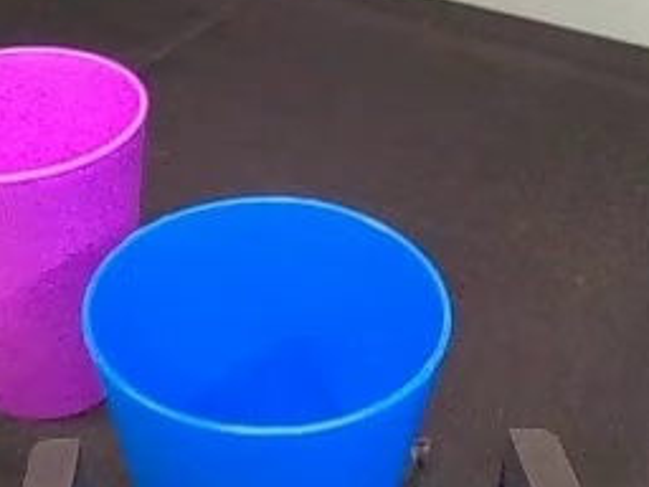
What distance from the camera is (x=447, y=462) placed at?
0.25 metres

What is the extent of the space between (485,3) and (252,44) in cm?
37.6

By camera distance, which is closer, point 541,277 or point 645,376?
point 645,376

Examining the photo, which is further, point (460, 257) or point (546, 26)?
point (546, 26)

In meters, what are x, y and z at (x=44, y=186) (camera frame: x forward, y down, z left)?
(0.204, -0.012, 0.058)

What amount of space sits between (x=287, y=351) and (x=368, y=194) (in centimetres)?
14.2

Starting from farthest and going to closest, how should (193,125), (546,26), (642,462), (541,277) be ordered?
1. (546,26)
2. (193,125)
3. (541,277)
4. (642,462)

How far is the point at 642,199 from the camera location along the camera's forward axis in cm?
35.8

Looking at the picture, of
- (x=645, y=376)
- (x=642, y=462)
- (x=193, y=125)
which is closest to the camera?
(x=642, y=462)

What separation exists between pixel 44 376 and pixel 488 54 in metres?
0.27

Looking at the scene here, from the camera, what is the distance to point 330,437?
0.496 feet

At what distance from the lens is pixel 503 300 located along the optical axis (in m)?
0.31

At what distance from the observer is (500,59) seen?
17.35 inches

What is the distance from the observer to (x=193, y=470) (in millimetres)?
159

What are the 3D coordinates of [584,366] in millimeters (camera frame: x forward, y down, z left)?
(286, 34, -72)

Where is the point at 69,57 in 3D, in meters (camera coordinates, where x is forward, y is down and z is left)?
(0.248, -0.047, 0.064)

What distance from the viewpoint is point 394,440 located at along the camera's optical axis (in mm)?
164

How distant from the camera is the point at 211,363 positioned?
217 mm

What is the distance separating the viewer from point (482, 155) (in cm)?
37.5

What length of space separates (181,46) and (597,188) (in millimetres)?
190

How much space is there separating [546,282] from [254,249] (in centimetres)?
13.9

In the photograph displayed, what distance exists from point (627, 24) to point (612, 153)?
38.3 cm

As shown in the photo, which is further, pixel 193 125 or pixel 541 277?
pixel 193 125
